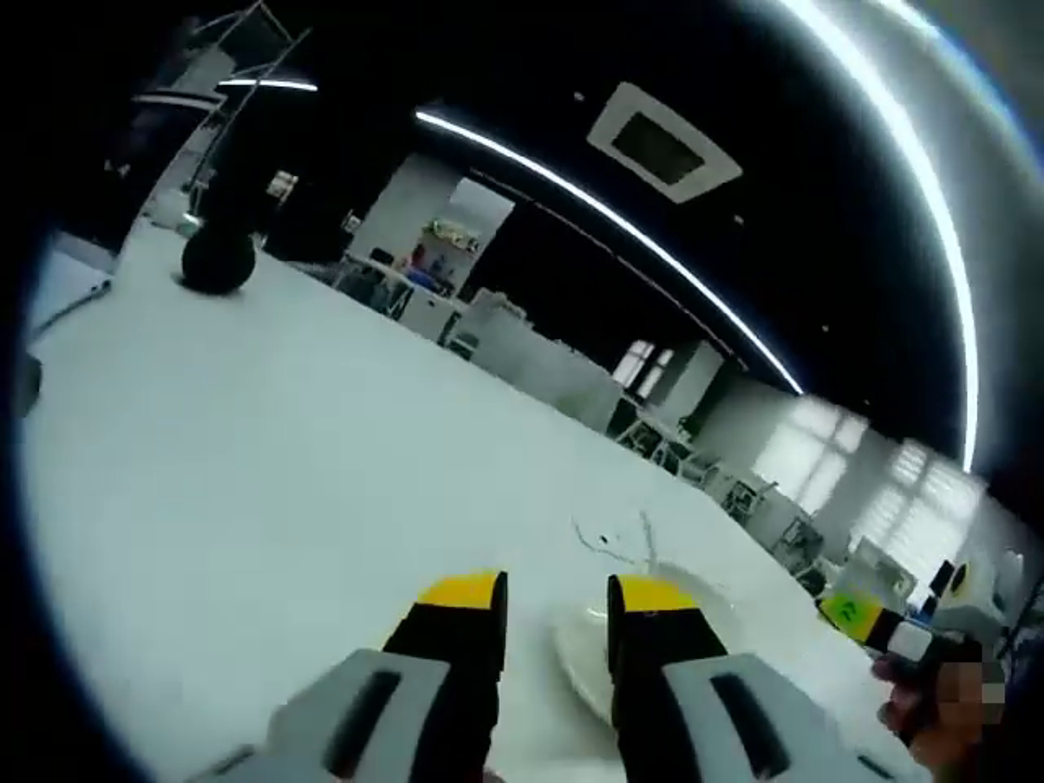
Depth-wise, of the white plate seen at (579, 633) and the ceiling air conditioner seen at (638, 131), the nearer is the white plate.
